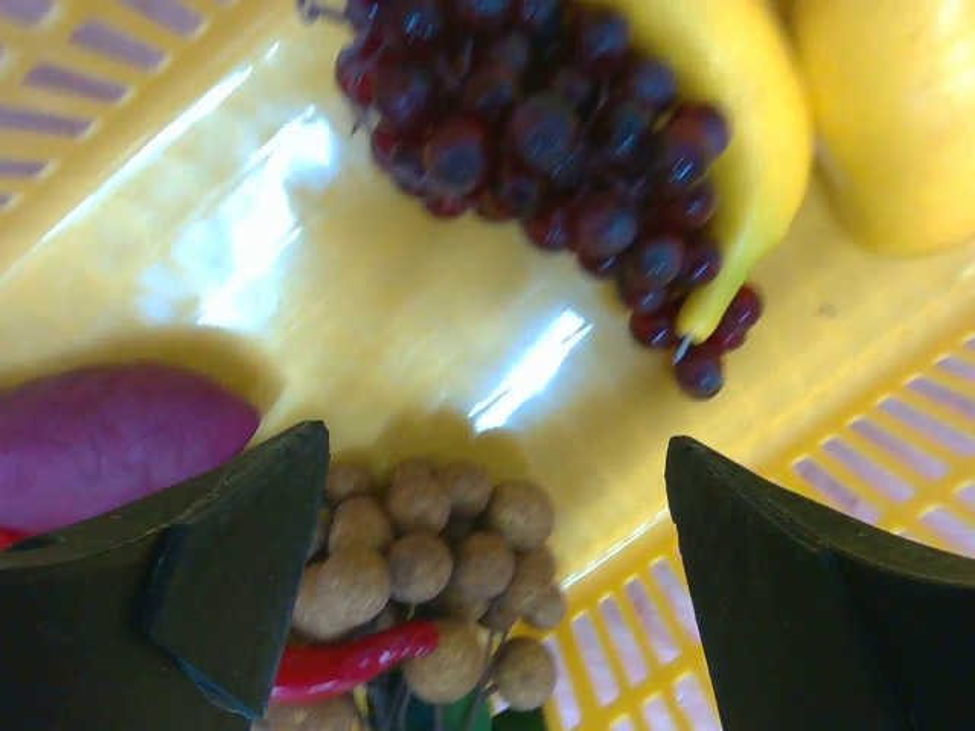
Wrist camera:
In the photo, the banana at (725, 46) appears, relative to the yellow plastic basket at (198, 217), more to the right.
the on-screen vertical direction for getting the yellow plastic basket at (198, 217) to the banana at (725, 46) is up
